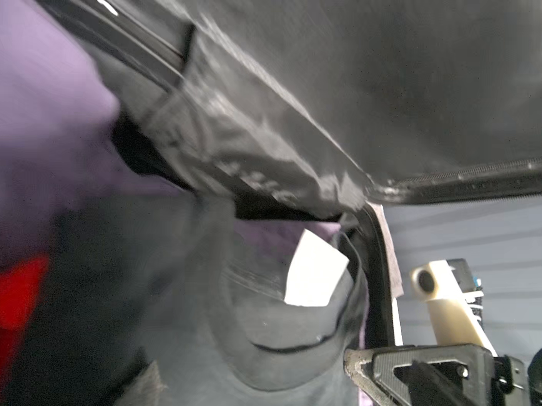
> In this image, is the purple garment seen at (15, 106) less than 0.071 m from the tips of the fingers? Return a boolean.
False
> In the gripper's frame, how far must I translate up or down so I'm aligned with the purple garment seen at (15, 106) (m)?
0.084 up
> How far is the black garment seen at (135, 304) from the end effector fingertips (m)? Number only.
0.064
